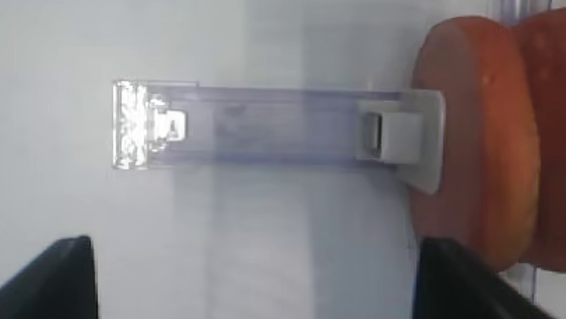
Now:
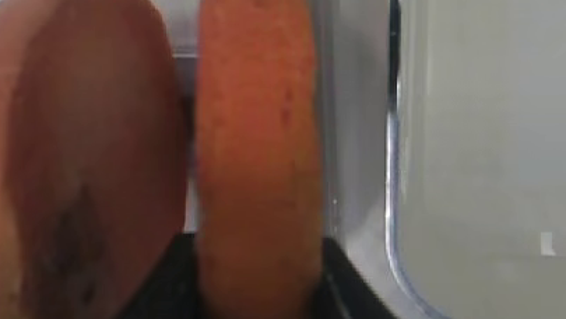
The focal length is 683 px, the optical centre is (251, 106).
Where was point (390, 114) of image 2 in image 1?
hidden
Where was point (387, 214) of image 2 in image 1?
hidden
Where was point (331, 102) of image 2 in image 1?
hidden
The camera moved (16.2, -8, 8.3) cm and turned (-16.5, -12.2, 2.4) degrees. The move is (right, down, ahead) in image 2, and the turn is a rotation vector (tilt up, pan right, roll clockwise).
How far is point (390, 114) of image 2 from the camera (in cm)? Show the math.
Match in image 1: hidden, so can't triangulate
Estimated depth ≈ 18.3 cm
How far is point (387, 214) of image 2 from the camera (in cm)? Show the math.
Match in image 1: hidden, so can't triangulate
Estimated depth ≈ 19.3 cm
